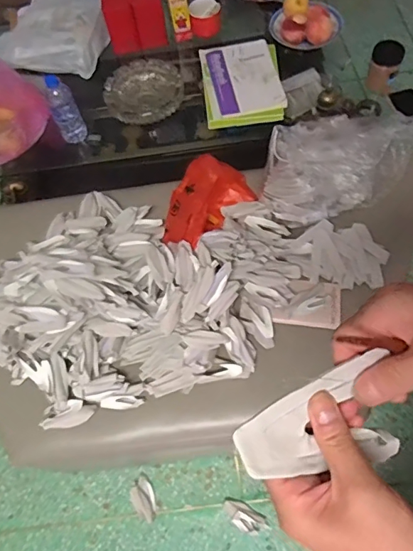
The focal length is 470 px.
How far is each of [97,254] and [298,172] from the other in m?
0.481

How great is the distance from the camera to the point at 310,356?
3.389ft

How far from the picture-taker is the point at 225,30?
5.596ft

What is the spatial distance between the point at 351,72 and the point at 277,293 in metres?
1.543

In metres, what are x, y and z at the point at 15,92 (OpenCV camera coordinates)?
(-0.518, -0.499, 1.256)

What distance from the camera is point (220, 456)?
1287mm

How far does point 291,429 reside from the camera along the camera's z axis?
0.297 metres

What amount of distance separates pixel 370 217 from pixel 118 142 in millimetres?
1036

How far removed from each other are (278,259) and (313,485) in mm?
829

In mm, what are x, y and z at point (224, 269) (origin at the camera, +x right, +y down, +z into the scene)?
(36, -13, 968)

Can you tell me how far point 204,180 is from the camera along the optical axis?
3.575ft

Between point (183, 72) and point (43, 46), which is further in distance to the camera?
point (183, 72)

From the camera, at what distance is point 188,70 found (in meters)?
1.672

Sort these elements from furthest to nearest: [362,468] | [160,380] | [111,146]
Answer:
[111,146] > [160,380] > [362,468]

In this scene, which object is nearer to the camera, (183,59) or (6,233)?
(6,233)

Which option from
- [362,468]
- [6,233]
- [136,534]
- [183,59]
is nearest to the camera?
[362,468]

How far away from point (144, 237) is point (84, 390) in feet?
1.222

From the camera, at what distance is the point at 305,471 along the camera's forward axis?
295 mm

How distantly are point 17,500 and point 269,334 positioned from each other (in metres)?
0.842

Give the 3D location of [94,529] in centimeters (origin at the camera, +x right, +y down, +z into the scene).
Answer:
(-29.0, 65.3, 123.9)

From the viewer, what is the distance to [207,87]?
4.524 ft

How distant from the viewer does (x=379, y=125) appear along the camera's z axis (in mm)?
1049

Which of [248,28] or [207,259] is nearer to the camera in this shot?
[207,259]
